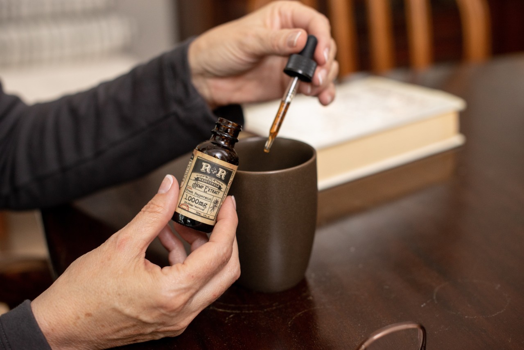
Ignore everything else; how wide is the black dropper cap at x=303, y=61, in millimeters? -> 22 millimeters.
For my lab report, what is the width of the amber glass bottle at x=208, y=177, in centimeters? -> 3.1 centimeters.
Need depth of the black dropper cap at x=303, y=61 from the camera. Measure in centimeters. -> 60.4 centimeters.
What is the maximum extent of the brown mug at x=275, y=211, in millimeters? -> 111 millimeters.
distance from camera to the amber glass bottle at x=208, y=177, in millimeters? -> 512 millimeters.
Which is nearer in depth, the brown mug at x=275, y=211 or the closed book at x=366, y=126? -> The brown mug.
